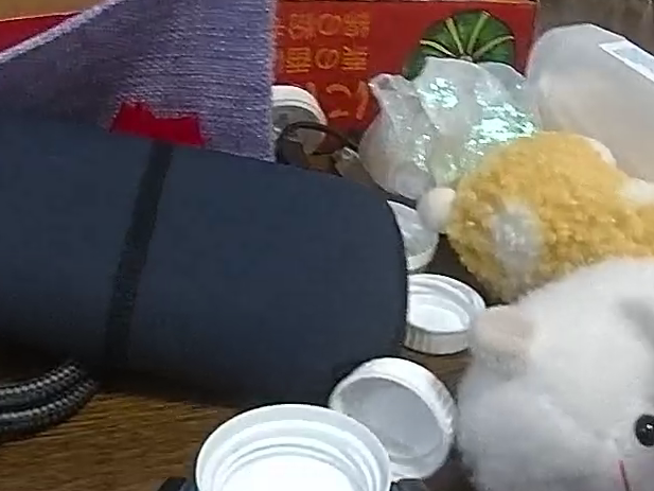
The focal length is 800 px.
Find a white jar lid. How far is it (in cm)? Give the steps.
Position in the image: (405, 406)
Endpoints: (361, 366), (445, 461)
Span in pixels = sqrt((445 - 361)^2 + (461 - 366)^2) = 127 px
True span: about 2.9 cm
Depth = focal length * true span / span in pixels = 800 * 2.9 / 127 = 18.3 cm
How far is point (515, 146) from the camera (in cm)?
23.8
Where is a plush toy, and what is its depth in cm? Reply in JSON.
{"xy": [594, 387], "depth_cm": 15.8}
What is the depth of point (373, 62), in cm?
32.7
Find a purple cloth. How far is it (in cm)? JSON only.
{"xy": [181, 47], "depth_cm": 25.5}
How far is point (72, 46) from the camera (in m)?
0.225
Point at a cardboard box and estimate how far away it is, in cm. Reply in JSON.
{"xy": [364, 3], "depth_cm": 31.0}
